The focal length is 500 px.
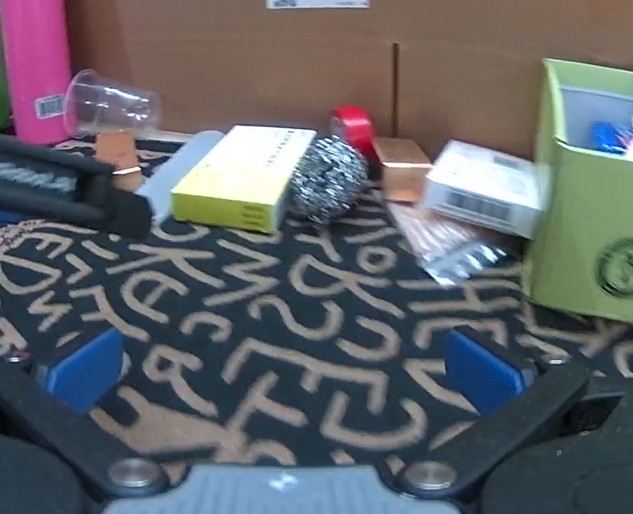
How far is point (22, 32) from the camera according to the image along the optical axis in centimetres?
36.4

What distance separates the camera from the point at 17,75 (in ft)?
1.255

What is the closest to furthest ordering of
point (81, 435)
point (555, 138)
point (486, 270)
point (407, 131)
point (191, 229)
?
point (81, 435) → point (555, 138) → point (486, 270) → point (191, 229) → point (407, 131)

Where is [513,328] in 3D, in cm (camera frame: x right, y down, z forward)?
(9.4, 3.5, 22.8)

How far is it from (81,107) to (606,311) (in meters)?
0.441

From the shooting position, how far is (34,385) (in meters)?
0.074

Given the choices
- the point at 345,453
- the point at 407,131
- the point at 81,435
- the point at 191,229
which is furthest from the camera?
the point at 407,131

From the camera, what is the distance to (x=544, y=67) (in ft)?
1.025

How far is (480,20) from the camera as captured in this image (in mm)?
310

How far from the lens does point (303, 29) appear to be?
35.5 cm

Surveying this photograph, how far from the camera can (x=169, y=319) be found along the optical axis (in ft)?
0.779

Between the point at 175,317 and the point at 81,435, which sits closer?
the point at 81,435

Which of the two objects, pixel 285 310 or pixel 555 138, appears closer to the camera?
pixel 555 138

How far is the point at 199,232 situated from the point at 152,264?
1.56 inches

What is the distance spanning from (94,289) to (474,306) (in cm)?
19.6

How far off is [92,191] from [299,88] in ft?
0.877

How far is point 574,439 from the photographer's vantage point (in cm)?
6.2

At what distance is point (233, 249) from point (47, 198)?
15.3 centimetres

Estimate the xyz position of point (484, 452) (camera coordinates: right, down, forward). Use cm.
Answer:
(2.4, 2.8, 6.5)

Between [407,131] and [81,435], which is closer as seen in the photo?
[81,435]

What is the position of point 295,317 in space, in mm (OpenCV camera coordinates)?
(-10, 29, 239)

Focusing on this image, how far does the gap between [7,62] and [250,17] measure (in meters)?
0.234

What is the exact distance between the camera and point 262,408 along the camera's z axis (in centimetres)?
19.4
